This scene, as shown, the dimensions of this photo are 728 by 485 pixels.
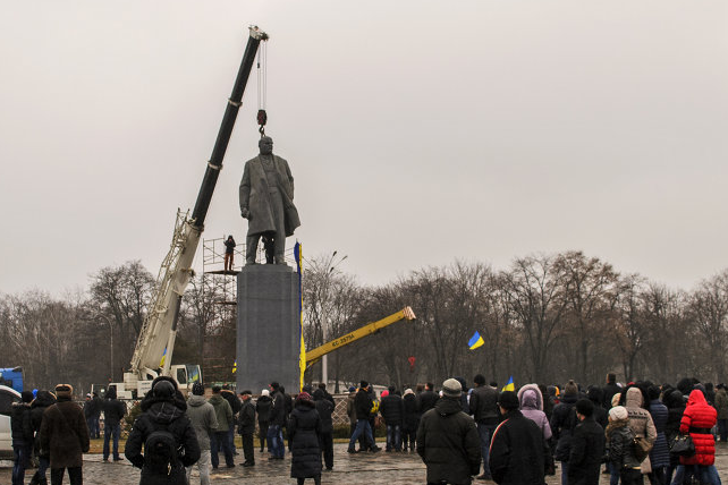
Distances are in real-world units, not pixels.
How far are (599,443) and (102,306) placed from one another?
70232 millimetres

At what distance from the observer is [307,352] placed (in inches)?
1658

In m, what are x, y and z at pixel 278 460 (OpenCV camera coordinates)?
(-2.04, 5.18, 23.32)

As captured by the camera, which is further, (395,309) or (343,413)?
(395,309)

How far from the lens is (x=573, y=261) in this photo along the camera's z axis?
73.9 meters

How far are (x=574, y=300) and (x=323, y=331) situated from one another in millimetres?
18920

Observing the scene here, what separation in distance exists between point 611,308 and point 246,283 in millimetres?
50609

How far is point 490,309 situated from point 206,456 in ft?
203

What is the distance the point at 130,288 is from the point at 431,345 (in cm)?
2295

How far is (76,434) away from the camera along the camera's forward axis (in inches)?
504

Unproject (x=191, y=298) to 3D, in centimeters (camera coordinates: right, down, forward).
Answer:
(-1223, 398, 6949)

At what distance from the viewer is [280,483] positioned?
57.7 ft

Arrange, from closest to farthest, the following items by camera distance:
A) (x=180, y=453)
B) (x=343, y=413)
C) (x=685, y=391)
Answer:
(x=180, y=453) < (x=685, y=391) < (x=343, y=413)

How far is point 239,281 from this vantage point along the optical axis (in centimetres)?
2904

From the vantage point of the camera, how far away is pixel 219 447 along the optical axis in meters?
21.9

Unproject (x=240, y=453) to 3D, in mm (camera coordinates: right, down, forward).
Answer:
(-3304, 5677, 26317)

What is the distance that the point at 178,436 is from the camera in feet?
26.5

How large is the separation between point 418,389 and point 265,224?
7629mm

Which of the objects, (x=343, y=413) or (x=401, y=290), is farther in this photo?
(x=401, y=290)

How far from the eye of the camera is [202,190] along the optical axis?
3325 cm

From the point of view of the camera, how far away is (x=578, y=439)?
10.6 meters

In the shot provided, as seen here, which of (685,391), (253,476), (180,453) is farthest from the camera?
(253,476)
